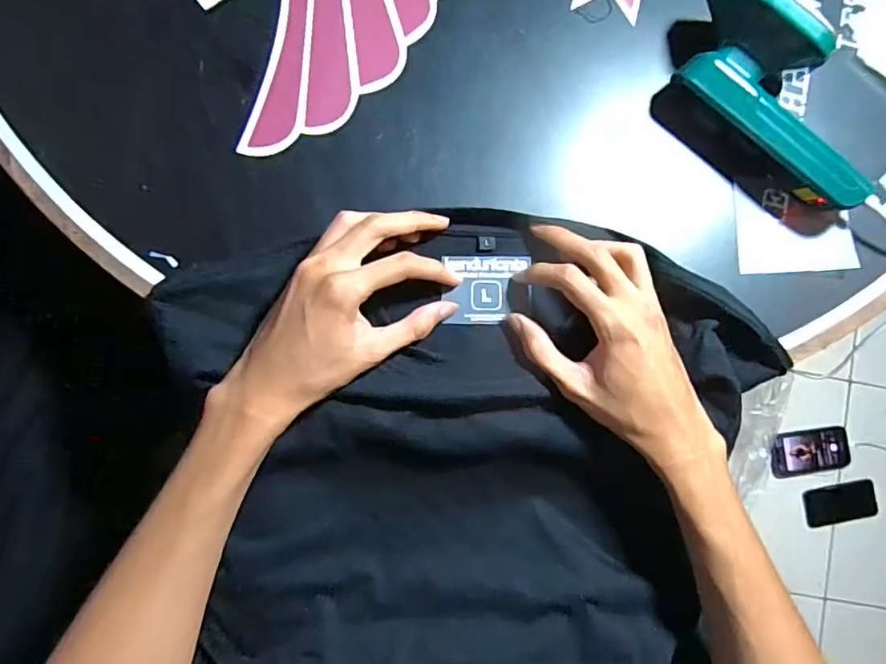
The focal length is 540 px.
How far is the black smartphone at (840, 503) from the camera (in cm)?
99.3
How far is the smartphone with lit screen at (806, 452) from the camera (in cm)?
98.6
